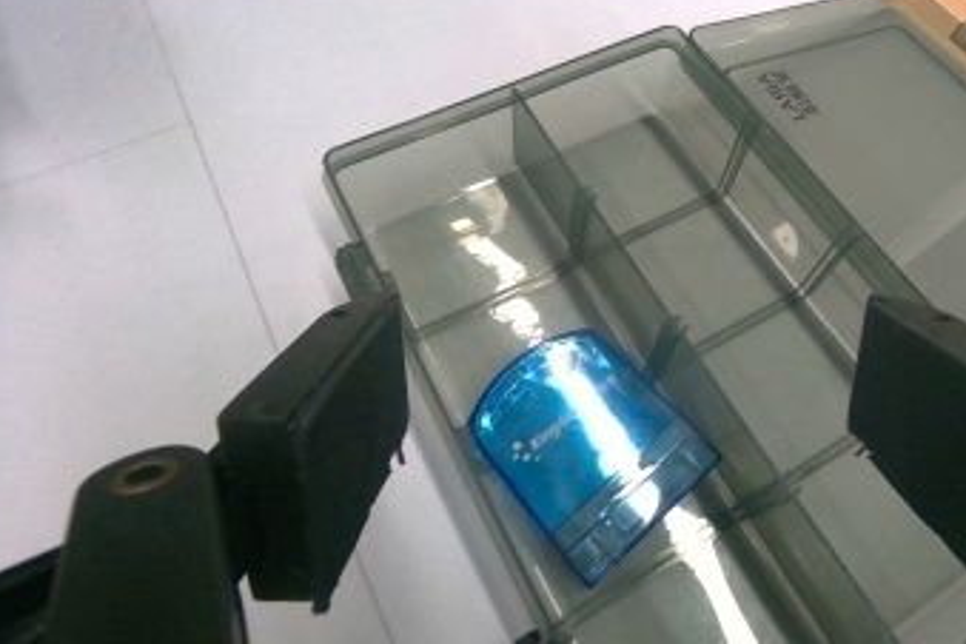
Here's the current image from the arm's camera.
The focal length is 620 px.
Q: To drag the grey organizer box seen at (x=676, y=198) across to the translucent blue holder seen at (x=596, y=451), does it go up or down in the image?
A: down
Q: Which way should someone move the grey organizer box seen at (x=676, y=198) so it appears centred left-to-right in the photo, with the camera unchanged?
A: left
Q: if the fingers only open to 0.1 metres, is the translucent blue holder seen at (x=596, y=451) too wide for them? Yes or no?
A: no
